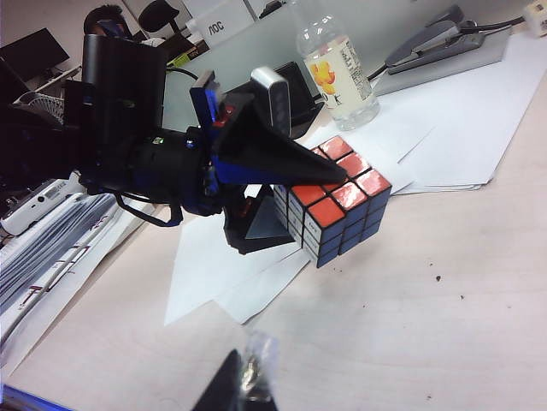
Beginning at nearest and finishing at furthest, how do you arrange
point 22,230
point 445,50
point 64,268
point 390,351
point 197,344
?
point 390,351 < point 197,344 < point 445,50 < point 64,268 < point 22,230

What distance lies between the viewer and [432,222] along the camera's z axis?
323mm

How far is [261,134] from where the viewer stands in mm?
267

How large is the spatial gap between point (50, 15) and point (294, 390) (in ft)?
14.46

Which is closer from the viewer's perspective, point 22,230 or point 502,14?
point 502,14

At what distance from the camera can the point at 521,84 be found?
40.8 centimetres

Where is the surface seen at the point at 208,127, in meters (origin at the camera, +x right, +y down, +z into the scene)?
(-0.047, -0.052, 0.260)

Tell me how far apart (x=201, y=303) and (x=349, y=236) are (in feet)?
0.68

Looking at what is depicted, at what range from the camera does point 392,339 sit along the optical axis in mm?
261

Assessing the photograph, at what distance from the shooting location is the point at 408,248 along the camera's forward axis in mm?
316

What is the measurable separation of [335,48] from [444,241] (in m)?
0.30

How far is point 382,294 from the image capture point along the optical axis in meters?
0.29

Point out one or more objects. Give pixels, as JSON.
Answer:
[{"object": "clear bottle", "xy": [339, 70]}]

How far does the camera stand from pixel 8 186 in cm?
26.8

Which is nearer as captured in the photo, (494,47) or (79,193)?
(494,47)

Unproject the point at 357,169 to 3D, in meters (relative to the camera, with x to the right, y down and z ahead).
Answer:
(0.054, -0.023, 0.265)

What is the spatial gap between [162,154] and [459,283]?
0.23 meters

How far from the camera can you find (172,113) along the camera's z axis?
0.92 m
